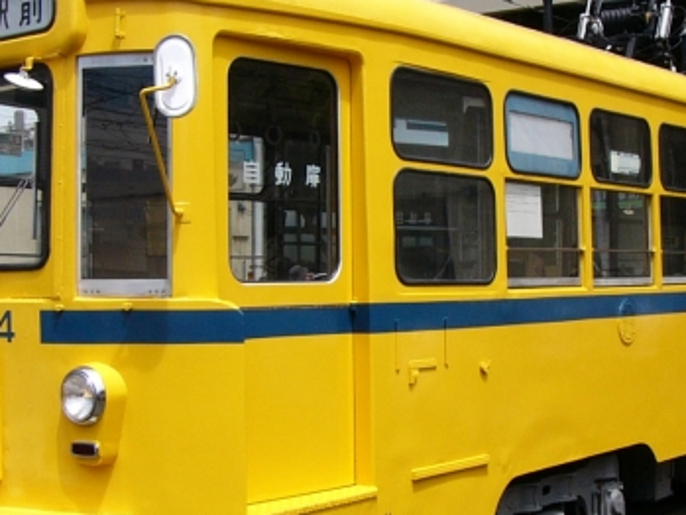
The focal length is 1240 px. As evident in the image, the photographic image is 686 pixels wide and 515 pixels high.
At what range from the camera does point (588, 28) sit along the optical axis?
32.6 ft

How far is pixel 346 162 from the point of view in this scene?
18.4 feet

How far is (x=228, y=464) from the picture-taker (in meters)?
4.94

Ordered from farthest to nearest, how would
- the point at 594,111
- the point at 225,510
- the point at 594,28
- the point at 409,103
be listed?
the point at 594,28, the point at 594,111, the point at 409,103, the point at 225,510

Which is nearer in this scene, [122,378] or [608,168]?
[122,378]

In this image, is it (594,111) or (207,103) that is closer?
(207,103)

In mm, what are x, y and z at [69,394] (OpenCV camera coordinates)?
(-1083, 542, 4956)

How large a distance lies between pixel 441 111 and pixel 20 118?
200 centimetres

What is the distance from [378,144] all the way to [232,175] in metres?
0.80

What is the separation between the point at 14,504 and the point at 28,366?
0.57m

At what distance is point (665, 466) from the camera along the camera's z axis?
27.2 feet

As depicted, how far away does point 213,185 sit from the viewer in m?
5.03

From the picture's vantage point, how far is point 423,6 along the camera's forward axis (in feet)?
19.9

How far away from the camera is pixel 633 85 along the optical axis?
24.9 ft

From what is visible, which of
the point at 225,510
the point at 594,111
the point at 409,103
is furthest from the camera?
the point at 594,111

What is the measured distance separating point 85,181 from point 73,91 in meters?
0.38

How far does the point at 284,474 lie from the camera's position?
524 cm

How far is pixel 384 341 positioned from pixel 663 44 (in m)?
5.17

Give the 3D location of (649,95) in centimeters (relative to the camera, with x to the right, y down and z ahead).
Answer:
(192, -102, 775)

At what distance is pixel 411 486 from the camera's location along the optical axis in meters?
5.70

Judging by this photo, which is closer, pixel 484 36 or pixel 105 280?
pixel 105 280

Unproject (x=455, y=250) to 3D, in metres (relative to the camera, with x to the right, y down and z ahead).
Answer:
(0.55, -0.03, 6.11)

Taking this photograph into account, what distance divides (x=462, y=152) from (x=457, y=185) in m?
0.18
